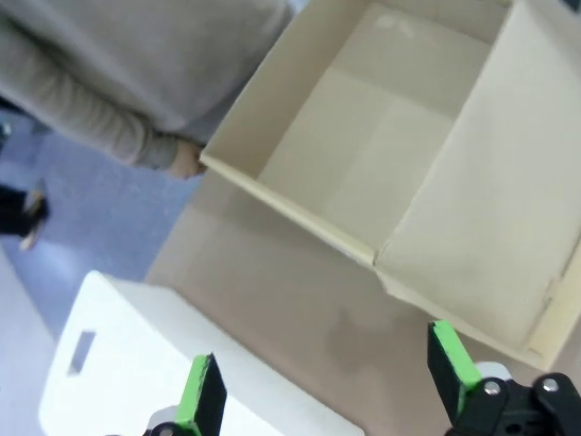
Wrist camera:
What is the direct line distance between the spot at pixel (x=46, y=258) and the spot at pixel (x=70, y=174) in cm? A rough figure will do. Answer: 50
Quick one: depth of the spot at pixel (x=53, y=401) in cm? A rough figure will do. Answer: 39
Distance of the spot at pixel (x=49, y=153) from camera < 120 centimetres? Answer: No.
